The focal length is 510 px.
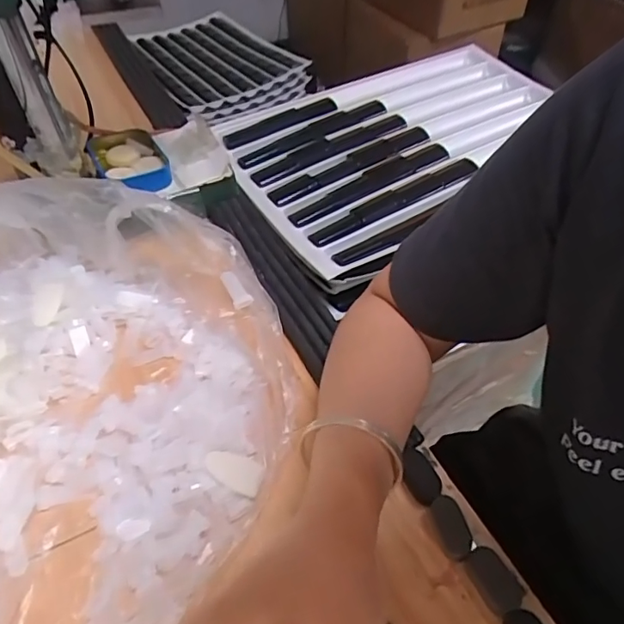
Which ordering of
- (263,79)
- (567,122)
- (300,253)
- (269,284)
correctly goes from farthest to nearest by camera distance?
(263,79) > (300,253) > (269,284) > (567,122)

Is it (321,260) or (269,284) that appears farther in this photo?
(321,260)

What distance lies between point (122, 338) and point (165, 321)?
0.133ft

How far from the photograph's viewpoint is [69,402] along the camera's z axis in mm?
416

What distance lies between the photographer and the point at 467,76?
34.36 inches

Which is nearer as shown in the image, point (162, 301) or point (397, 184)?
point (162, 301)

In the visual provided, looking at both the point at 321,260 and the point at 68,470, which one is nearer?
the point at 68,470

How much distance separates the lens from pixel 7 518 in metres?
0.350

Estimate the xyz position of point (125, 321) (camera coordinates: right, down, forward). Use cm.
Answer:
(-17.0, 0.8, 46.5)

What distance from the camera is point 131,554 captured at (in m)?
0.332

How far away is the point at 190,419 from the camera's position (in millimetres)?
387

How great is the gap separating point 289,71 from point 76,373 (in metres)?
1.137

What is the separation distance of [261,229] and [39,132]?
0.227 metres

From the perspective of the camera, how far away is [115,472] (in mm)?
363

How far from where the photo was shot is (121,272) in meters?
0.493

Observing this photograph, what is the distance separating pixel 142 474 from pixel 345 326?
0.579 feet

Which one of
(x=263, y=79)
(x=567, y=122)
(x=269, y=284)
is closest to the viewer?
(x=567, y=122)

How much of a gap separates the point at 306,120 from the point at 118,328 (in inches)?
16.83

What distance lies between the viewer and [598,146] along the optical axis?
0.236 meters

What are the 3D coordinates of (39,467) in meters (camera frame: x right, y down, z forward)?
(-0.199, 0.113, 0.373)

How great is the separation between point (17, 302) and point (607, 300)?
1.528ft

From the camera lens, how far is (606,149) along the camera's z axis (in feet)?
0.772

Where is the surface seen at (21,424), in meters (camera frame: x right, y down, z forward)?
(-0.223, 0.086, 0.393)
